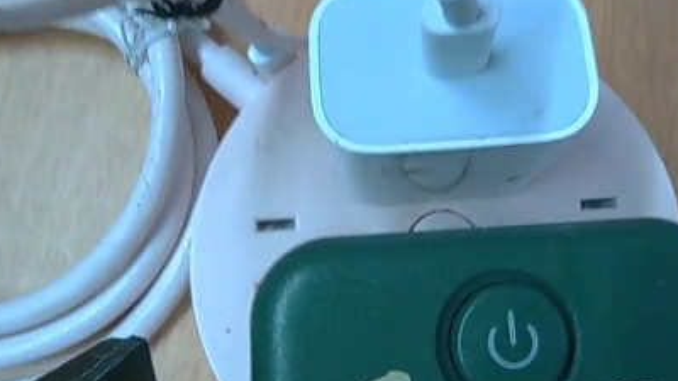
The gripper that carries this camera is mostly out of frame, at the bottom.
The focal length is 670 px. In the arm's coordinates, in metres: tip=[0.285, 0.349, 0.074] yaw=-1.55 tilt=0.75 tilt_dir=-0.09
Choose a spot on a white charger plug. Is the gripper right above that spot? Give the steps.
White charger plug: at (431, 105)
Where the gripper would land: (421, 375)
Error right in the image ≈ 0.001 m
Error up in the image ≈ 0.038 m
Image right, in the arm's axes = (cos(yaw), sin(yaw)) = (cos(-1.55), sin(-1.55)) = (0.021, -1.000)
Image up, in the arm's axes = (-sin(yaw), cos(yaw)) = (1.000, 0.021)
Move = error right × image right + error up × image up = 0.001 × (0.021, -1.000) + 0.038 × (1.000, 0.021) = (0.038, 0.000) m
Target = tip + move = (0.285, 0.349) + (0.038, 0.000) = (0.323, 0.349) m
Length of the move = √(0.038² + 0.000²) = 0.038 m
Lined up (within 0.02 m)? 0.038 ≥ 0.02, so no
